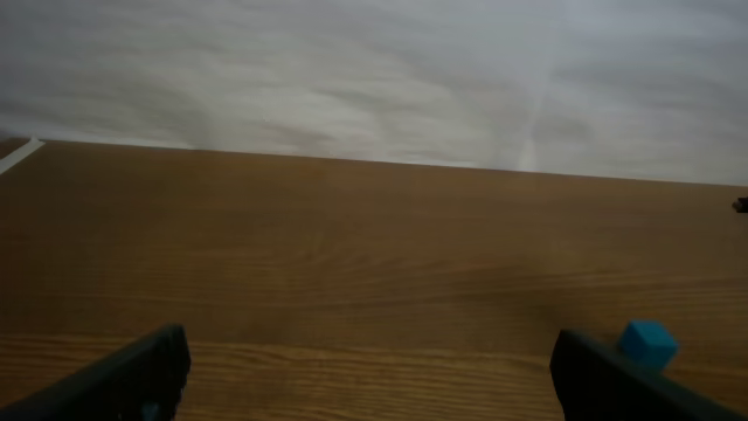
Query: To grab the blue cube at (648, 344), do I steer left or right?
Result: right
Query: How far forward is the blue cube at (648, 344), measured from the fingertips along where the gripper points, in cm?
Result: 16.3cm
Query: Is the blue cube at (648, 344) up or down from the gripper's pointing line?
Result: down
